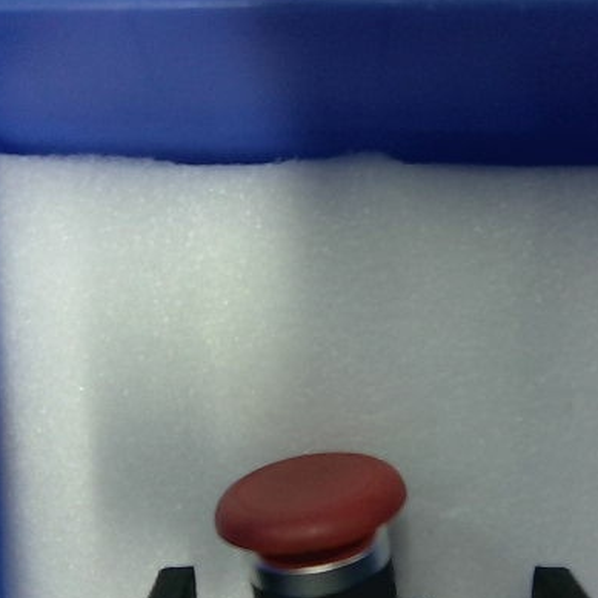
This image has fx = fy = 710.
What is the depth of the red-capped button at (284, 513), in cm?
13.8
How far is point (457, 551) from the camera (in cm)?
16.5
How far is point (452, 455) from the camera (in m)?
0.162
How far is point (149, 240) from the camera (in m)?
0.156
